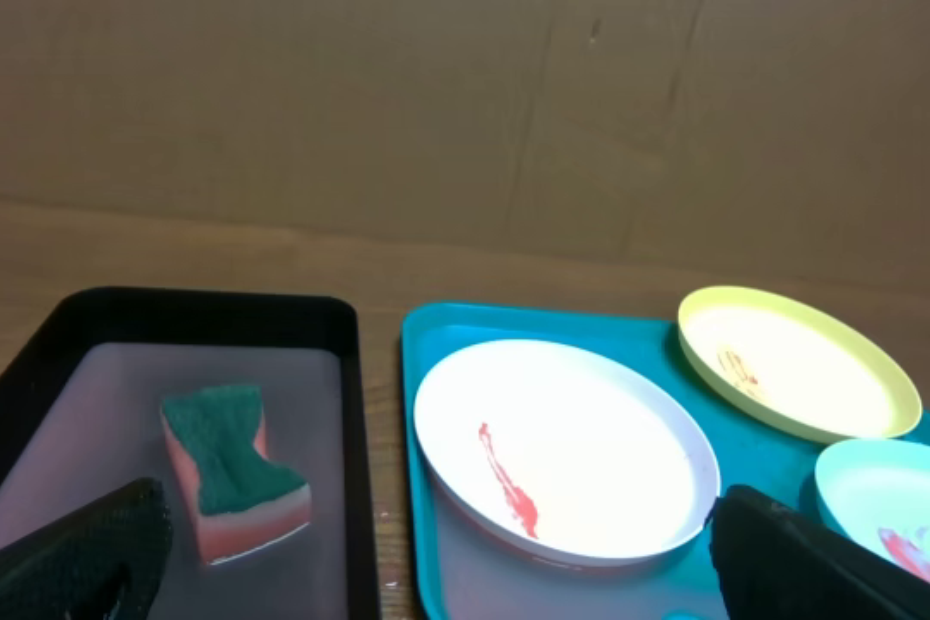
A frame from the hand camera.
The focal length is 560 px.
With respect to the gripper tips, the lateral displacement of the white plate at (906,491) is 30cm right.
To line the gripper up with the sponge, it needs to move 9cm left.
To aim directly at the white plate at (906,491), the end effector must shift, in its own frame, down.
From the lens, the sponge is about 26cm away.
